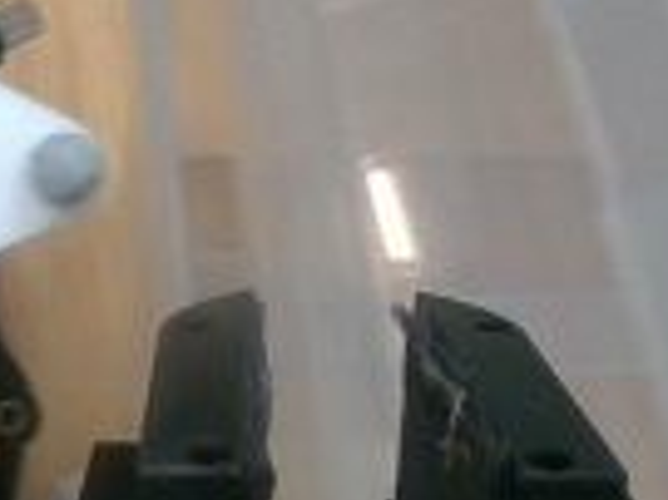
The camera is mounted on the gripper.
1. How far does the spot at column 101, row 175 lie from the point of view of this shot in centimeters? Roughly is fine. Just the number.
10
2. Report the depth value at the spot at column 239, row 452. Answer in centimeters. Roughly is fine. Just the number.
8
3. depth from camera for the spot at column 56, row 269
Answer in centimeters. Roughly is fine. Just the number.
29
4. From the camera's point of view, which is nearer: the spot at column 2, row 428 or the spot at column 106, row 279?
spot at column 2, row 428
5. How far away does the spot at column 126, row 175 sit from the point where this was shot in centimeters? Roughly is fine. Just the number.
30
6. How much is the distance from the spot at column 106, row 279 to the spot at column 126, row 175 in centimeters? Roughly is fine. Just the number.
3
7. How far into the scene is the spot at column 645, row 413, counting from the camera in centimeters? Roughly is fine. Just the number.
30
